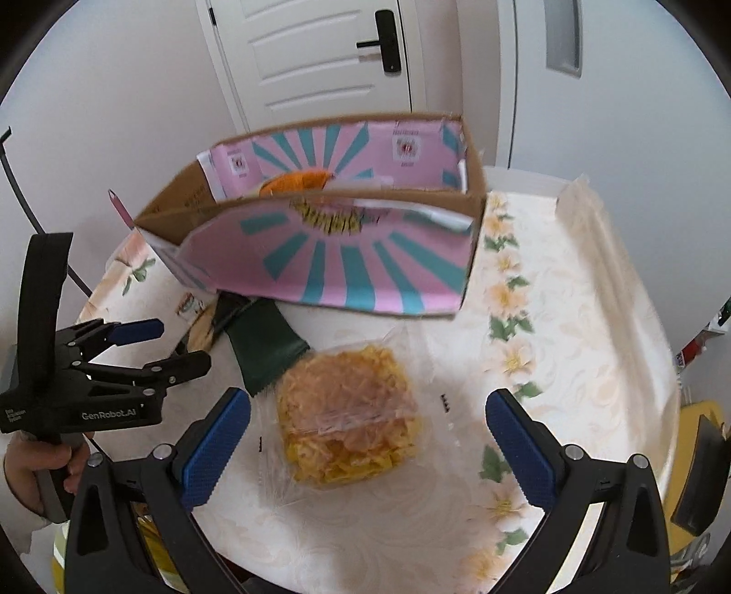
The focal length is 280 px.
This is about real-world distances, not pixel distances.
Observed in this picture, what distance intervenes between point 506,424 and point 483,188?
11.4 centimetres

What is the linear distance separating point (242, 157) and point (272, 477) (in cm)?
35.8

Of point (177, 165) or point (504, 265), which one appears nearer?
point (504, 265)

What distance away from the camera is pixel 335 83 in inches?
31.88

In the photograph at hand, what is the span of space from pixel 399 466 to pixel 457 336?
0.10m

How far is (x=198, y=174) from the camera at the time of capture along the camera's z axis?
272 millimetres

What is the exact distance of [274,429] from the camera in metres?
0.17

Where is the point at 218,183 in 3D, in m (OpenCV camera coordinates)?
(-0.193, -0.168, 0.304)

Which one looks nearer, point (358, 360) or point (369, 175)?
point (358, 360)

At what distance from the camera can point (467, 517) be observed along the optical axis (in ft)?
0.39

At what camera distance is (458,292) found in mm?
184

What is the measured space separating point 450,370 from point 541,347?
7.3cm

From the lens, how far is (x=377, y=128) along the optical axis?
9.47 inches

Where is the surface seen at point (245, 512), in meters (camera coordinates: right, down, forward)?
(-0.078, 0.129, 0.134)

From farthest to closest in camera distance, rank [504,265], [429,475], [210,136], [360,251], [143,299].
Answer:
1. [210,136]
2. [143,299]
3. [504,265]
4. [360,251]
5. [429,475]

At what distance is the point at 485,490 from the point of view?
127 millimetres

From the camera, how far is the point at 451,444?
0.489 feet
